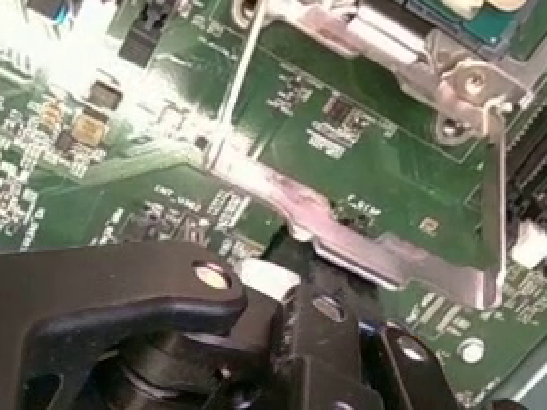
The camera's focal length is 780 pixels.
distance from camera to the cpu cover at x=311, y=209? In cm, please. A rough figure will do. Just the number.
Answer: 19
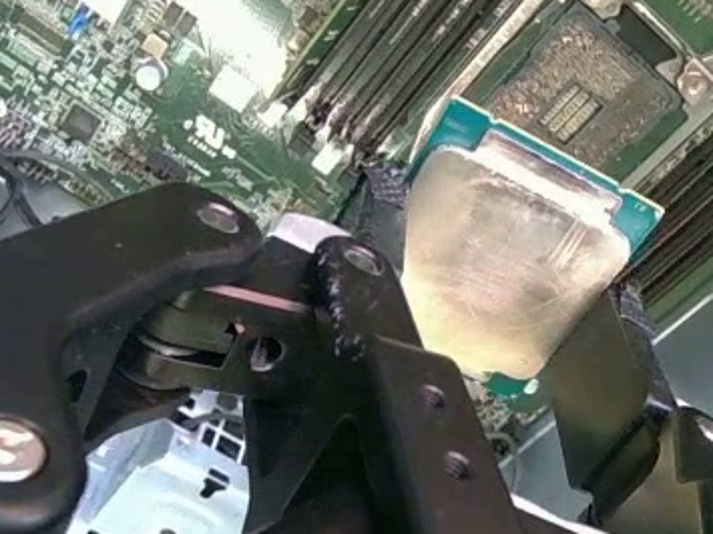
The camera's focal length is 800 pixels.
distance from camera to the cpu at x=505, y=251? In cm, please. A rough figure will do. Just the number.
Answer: 14
